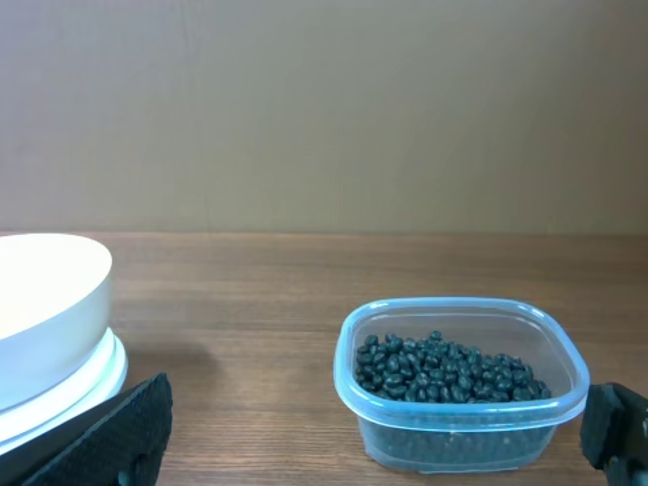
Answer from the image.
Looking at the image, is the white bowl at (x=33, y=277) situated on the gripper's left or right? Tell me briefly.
Left, as far as I can tell.
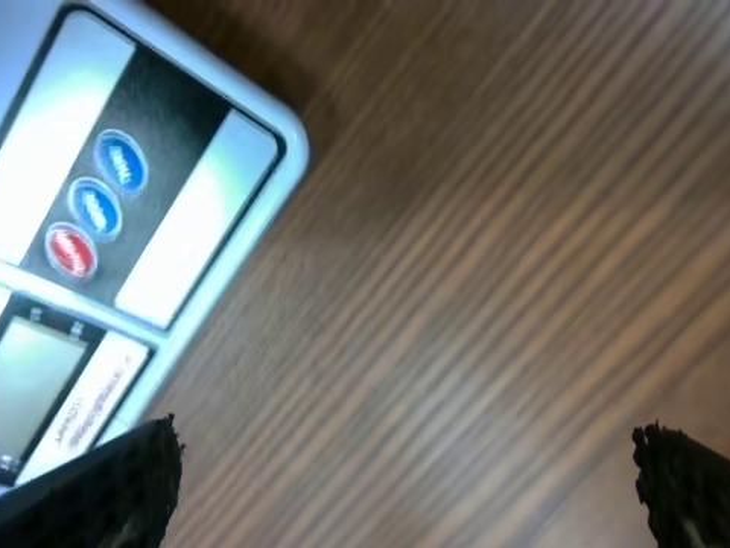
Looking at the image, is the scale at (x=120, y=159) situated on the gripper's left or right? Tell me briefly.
Left, as far as I can tell.
